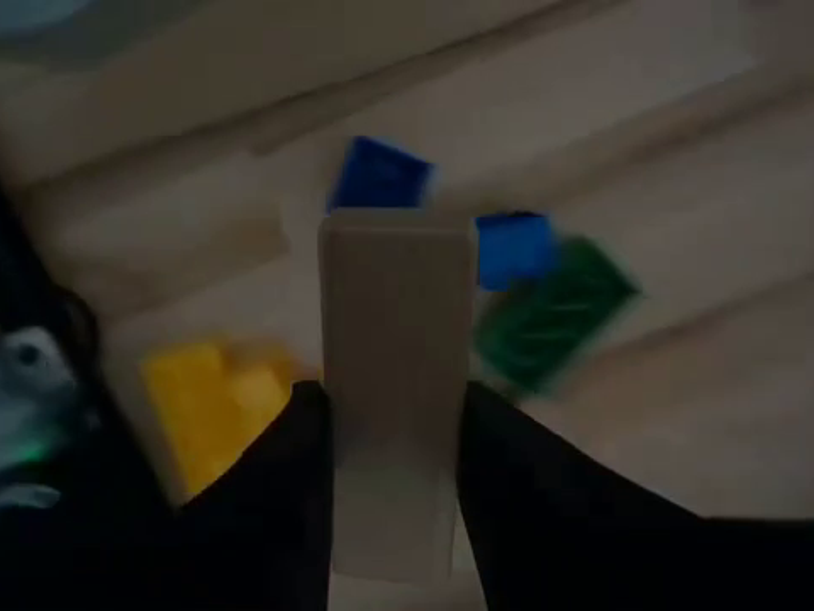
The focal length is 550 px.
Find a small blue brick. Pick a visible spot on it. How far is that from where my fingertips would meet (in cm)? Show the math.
Where the fingertips would meet: at (398, 406), depth: about 11.0 cm
Small blue brick: at (384, 177), depth: about 20.9 cm
Forward = object depth - fingertip depth = 20.9 - 11.0 = 9.9 cm
Right of the fingertips: about 0.4 cm
Down from the fingertips: about -7.0 cm
Total distance = sqrt(forward^2 + right^2 + down^2) = sqrt(9.9^2 + 0.4^2 + (-7.0)^2) = 12.1 cm
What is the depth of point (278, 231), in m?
0.234
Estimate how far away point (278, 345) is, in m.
0.247
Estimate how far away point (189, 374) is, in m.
0.229
